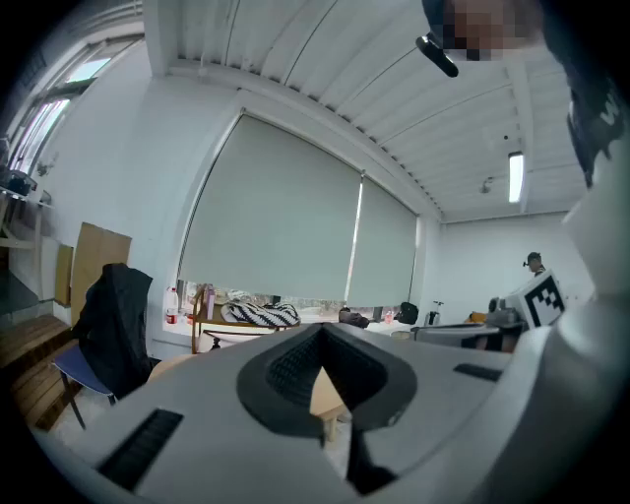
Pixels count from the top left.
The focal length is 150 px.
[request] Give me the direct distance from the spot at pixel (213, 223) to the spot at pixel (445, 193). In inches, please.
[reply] 145
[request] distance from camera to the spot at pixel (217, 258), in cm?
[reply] 113
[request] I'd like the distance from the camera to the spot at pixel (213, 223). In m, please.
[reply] 1.11
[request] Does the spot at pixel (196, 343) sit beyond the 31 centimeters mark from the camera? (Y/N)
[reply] Y
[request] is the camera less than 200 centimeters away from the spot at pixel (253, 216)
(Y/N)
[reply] Y
